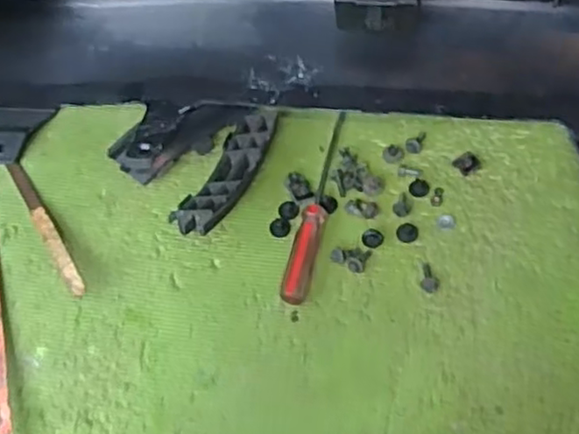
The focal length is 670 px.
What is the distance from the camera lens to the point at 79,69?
729 mm

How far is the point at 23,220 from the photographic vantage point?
0.627 metres

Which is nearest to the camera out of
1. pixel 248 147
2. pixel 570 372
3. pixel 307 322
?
pixel 570 372

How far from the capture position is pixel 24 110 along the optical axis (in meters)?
0.693

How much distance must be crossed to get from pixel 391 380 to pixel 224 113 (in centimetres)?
30.3

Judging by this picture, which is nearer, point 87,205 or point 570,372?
point 570,372

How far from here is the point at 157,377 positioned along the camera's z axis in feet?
1.887

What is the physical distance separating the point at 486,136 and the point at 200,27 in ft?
1.006

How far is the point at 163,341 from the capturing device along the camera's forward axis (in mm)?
588

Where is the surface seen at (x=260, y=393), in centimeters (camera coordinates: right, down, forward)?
(-2.4, 14.8, 56.4)

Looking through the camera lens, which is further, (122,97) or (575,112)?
(122,97)

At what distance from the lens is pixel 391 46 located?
671 millimetres

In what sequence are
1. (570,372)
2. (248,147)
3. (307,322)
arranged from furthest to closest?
(248,147) > (307,322) > (570,372)

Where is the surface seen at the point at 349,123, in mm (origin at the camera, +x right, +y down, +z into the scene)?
(60, -95, 678)

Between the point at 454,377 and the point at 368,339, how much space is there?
77 millimetres

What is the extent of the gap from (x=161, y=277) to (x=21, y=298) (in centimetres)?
12.1

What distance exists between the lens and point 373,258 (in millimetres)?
600

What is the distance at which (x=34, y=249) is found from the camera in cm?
61.7

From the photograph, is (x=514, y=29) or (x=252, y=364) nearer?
(x=252, y=364)

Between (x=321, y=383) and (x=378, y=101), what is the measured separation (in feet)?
0.895

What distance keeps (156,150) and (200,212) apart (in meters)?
0.077

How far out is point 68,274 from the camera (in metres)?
0.592

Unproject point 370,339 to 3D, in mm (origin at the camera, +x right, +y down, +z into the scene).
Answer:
(69, 105, 569)
